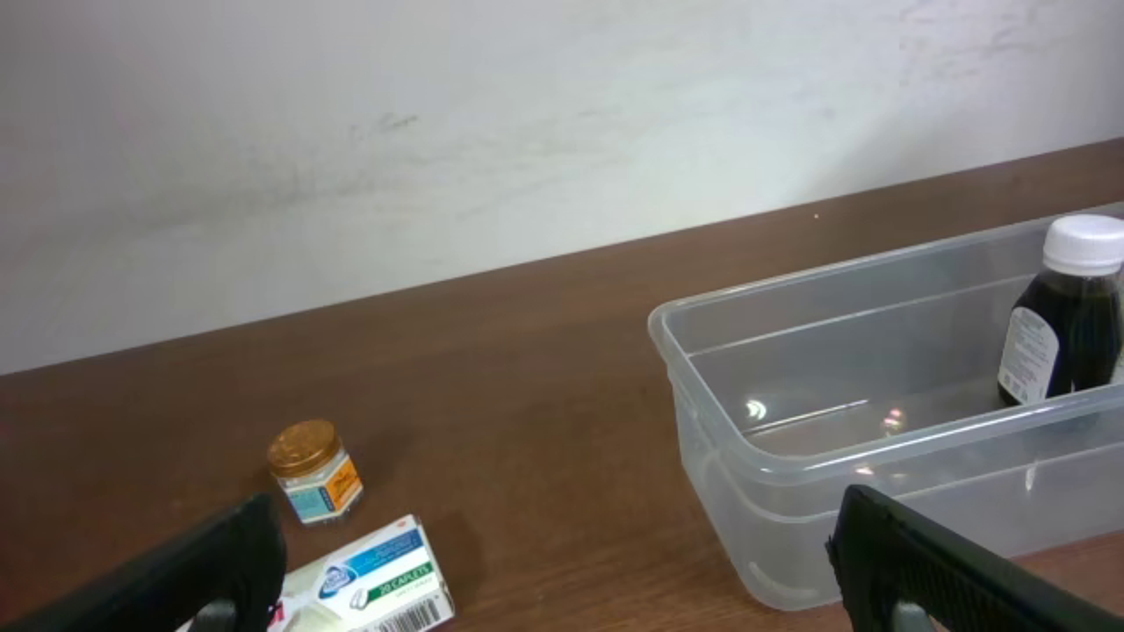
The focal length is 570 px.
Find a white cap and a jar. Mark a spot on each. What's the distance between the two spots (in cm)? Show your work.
White cap: pixel (1082, 251), depth ≈ 26.9 cm
Jar: pixel (309, 462), depth ≈ 31.3 cm
Offset across the image ≈ 40.4 cm
Depth offset = 31.3 − 26.9 = 4.4 cm
Distance = √(offset across the image² + depth offset²) = √(40.4² + 4.4²) = 40.6 cm
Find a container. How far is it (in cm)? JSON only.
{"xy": [833, 360], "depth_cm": 33.5}
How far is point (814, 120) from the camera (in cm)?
61.5
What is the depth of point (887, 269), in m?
0.313
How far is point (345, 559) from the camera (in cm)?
27.0
